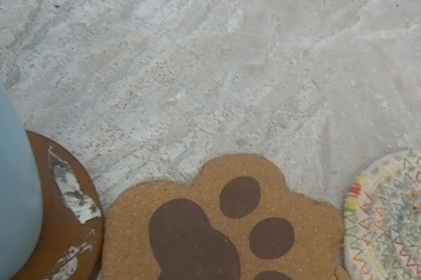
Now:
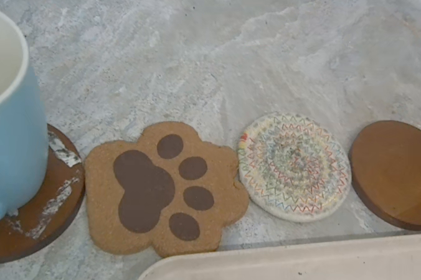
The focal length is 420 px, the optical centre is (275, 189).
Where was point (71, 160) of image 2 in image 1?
[86, 212]
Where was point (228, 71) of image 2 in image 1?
[337, 77]
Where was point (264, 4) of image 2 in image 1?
out of view
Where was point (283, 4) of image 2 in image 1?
out of view
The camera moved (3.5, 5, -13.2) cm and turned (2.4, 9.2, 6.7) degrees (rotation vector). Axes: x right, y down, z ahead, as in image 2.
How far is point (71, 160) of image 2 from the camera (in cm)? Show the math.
Match in image 1: (86, 212)
Lens distortion: small
Without the rotation = (86, 212) rotated by (-2.4, -9.2, -6.7) degrees = (2, 261)
Disparity in y = 261 - 160 = 101 px
Pixels from centre = 261 - 189 = 72 px
Depth = (focal length · move down - pixels from centre · move ahead) / disparity = (420 · 5 - 72 · (-13.2)) / 101 = (2100 - (-950.4)) / 101 = 3050.4 / 101 = 30.2 cm
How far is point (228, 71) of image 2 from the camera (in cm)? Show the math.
Match in image 1: (337, 77)
Lens distortion: small, but non-square pixels can throw off triangulation
Estimated depth ≈ 41.1 cm
